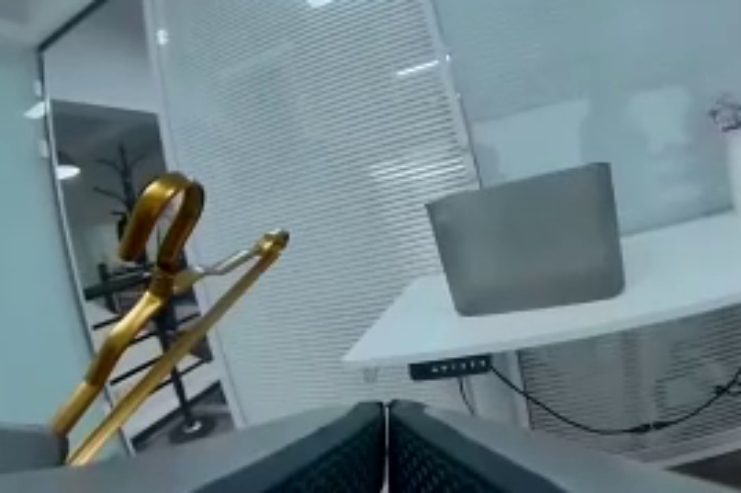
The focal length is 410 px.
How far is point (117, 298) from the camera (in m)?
1.892
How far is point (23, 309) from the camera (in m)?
1.489
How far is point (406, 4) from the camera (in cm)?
126.7
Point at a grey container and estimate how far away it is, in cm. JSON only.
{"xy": [524, 240], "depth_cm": 70.7}
